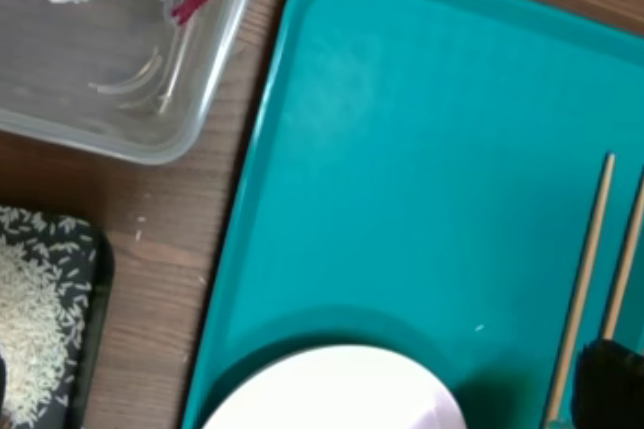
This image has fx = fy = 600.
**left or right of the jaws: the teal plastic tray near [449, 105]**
right

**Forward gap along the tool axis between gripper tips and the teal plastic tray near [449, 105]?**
0.279m

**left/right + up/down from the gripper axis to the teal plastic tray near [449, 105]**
right 0.100m, down 0.067m

